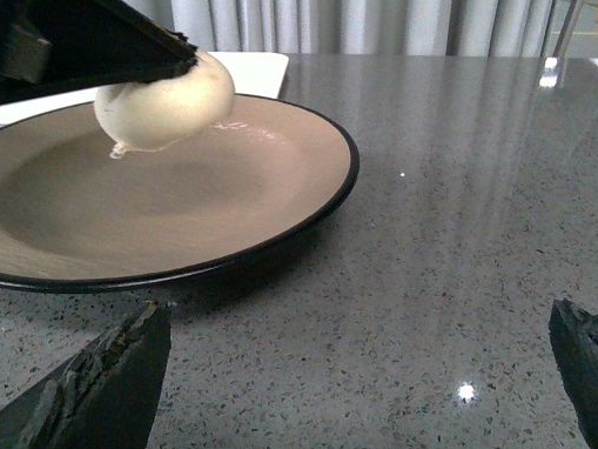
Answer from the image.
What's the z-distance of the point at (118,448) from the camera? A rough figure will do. 8 cm
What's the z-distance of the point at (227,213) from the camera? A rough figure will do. 26 cm
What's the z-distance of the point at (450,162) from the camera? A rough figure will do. 36 cm
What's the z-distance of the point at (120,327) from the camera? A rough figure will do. 9 cm
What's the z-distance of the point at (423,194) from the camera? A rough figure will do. 32 cm
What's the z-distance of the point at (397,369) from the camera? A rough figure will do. 19 cm
